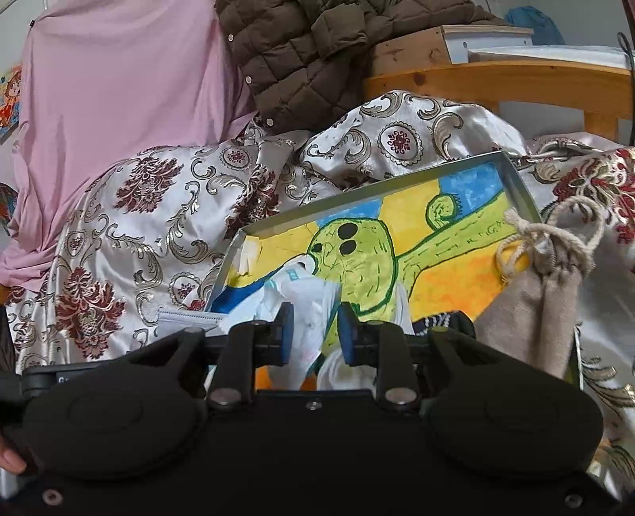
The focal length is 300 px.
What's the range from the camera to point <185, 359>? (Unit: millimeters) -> 72 mm from the camera.
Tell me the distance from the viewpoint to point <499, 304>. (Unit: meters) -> The depth is 0.217 m.
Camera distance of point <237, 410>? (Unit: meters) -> Around 0.055 m.
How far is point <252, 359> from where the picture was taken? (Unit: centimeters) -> Roughly 7.6 cm from the viewpoint.
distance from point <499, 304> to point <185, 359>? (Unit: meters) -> Around 0.240 m, point to point.
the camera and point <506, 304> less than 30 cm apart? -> yep
